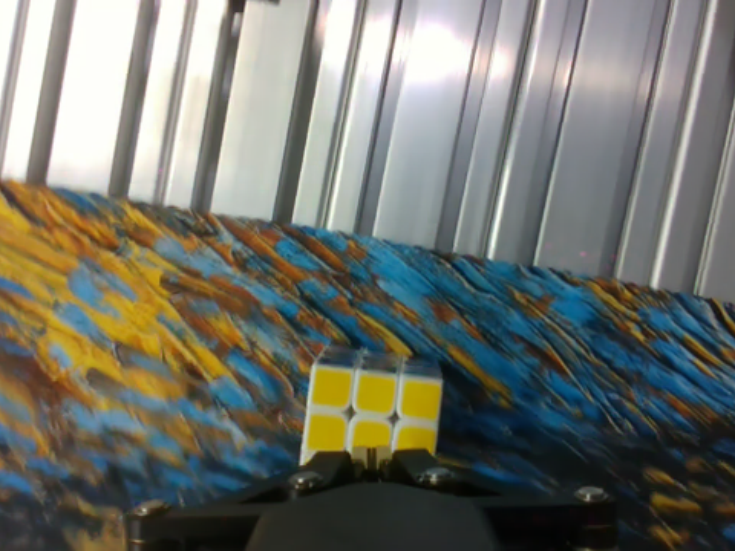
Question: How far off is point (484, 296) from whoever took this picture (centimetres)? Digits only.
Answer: 33.4

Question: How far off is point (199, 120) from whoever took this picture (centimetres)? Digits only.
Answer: 33.9

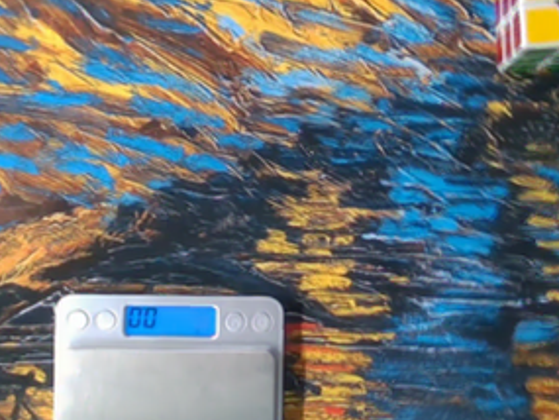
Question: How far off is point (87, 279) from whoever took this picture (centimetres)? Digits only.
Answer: 43.0

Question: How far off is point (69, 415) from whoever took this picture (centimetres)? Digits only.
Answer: 41.4

